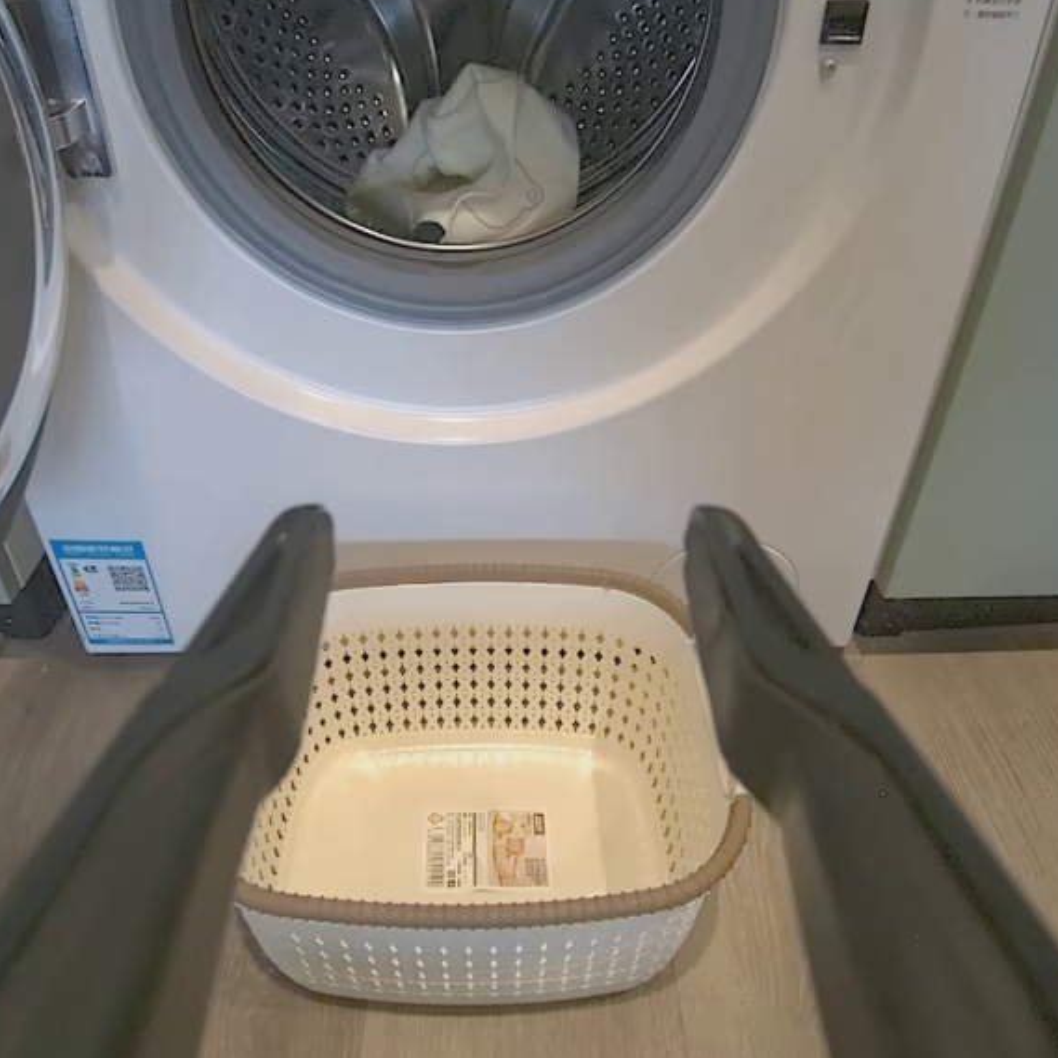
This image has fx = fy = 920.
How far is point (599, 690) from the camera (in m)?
0.65
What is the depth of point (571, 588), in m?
0.62
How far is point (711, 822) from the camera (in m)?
0.50
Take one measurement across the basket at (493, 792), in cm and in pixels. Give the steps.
True size ≈ 25.2 cm
Endpoints: (493, 568), (493, 1003)
Size in the image = 1003 - 568 = 435 px
